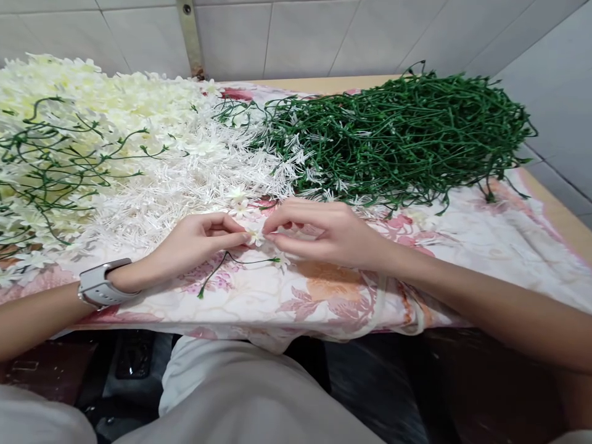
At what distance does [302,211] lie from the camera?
169 mm

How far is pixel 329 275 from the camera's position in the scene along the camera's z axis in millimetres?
241

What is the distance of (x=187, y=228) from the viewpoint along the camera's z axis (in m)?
0.164

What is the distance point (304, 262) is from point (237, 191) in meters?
0.136

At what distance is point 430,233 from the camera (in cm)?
30.5

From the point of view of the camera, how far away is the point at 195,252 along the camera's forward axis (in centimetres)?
15.5

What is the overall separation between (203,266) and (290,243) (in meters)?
0.111

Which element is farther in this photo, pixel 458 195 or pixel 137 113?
pixel 458 195

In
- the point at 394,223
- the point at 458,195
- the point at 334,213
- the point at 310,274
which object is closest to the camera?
the point at 334,213

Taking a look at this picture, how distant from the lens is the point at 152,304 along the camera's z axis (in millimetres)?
171

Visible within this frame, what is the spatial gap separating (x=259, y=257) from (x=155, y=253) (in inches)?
4.56

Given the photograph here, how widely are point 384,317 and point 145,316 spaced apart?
24.8cm

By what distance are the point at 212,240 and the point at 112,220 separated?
0.454 feet

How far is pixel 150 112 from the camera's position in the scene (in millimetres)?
239

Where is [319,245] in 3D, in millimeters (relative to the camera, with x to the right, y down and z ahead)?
(17, 26, 180)

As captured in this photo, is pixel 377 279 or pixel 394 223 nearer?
pixel 377 279

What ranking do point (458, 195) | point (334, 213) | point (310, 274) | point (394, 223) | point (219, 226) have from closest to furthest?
point (334, 213) → point (219, 226) → point (310, 274) → point (394, 223) → point (458, 195)

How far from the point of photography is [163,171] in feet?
0.638

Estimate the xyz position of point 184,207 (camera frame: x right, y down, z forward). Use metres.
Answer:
(-0.135, -0.024, 0.210)

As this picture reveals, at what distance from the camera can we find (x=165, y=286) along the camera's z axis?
0.181 m

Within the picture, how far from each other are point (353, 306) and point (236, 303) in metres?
0.121

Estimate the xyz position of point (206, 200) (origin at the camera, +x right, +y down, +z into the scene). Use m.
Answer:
(-0.112, -0.037, 0.227)
